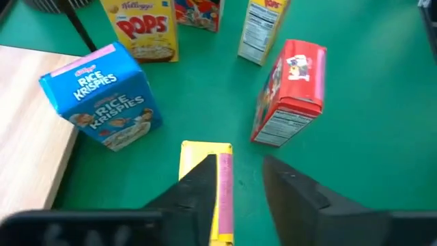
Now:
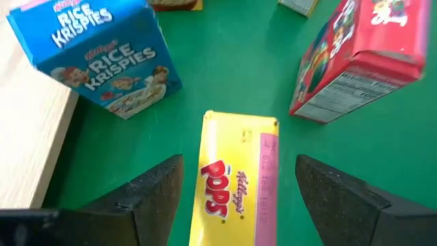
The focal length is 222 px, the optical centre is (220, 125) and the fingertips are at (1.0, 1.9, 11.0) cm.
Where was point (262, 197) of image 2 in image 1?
[222, 195]
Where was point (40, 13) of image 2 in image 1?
[65, 77]
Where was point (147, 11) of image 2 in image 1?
[140, 73]
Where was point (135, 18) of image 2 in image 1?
[132, 78]
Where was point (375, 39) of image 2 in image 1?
[291, 89]
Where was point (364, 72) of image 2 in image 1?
[289, 110]
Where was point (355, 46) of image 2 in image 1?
[279, 93]
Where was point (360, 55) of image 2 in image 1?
[283, 99]
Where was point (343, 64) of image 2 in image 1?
[276, 105]
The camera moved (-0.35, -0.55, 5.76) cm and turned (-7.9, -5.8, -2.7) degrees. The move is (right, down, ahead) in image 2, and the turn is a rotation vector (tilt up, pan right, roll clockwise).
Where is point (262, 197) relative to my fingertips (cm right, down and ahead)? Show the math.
Match in image 1: (222, 195)
Lens distortion: small
Corrected for the turn = (222, 195) rotated by (7.9, 5.8, 2.7) degrees = (242, 163)
Shift in y = 163 - 197 = -34 px
Pixels from centre = 163 - 125 = 38 px
Depth = (focal length · move down - pixels from centre · move ahead) / shift = (222 · (-0.55) - 38 · 5.76) / (-34) = (-122.1 - 218.88) / (-34) = -340.98 / (-34) = 10.0 cm
Right of the camera = (x - centre x) · depth / focal length = (262 - 220) · 10.0 / 222 = 1.9 cm
Down from the camera = (y - centre y) · depth / focal length = (197 - 125) · 10.0 / 222 = 3.2 cm
Offset = (right, down, depth) - fingertips = (1.9, 3.2, 10.0) - (1.0, 1.9, 11.0) = (0.9, 1.3, -1.0) cm
Between the fingers? yes
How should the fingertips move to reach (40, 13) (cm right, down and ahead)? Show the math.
Match in image 1: (65, 77)
Lens distortion: small
Corrected for the turn = (65, 77) rotated by (7.9, 5.8, 2.7) degrees = (94, 41)
Shift in x = 94 - 40 = 54 px
Pixels from centre = 94 - 220 = -126 px
Depth = (focal length · move right - pixels from centre · move ahead) / shift = (222 · (-0.35) - (-126) · 5.76) / 54 = (-77.7 - (-725.76)) / 54 = 648.06 / 54 = 12.0 cm
Right of the camera ≈ -9.9 cm
Down from the camera ≈ -6.1 cm
Offset = (right, down, depth) - fingertips = (-9.9, -6.1, 12.0) - (1.0, 1.9, 11.0) = (-10.9, -8.0, 1.0) cm
Between the fingers? no
